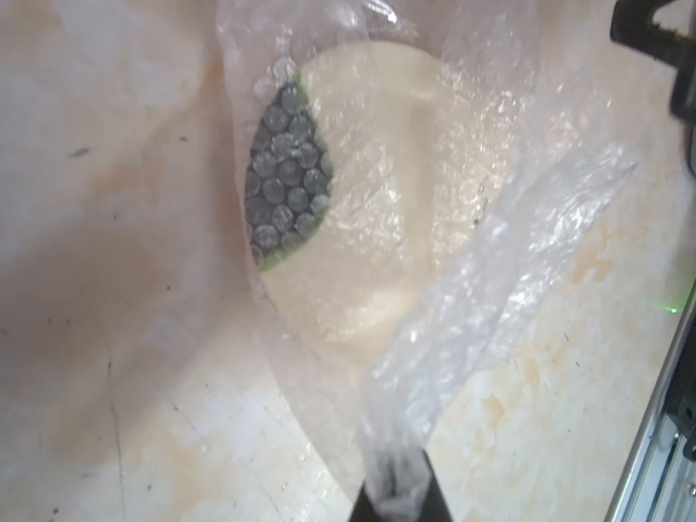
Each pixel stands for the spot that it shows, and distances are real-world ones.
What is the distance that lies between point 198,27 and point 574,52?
0.793ft

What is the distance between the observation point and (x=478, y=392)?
0.202 metres

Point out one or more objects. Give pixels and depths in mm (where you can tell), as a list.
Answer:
- plate [378, 181]
- table [14, 225]: 141 mm

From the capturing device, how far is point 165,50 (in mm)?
158

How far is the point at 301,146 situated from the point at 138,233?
0.235ft

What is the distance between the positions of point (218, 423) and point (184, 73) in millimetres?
136

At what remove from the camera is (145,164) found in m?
0.154

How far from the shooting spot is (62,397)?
0.143m

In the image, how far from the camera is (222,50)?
16.4 centimetres

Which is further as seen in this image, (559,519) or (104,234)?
(559,519)

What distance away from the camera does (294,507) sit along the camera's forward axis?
16.6 centimetres

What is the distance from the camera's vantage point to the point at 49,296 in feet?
0.469

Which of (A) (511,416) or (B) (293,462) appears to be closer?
(B) (293,462)

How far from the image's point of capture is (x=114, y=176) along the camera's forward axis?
5.93 inches

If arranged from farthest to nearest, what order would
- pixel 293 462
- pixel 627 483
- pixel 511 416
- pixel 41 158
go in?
pixel 627 483, pixel 511 416, pixel 293 462, pixel 41 158

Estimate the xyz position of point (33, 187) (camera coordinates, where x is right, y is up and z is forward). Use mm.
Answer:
(-108, 24, 143)

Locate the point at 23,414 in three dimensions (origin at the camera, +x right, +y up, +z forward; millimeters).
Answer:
(-109, -49, 139)

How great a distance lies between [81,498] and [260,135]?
0.143 m
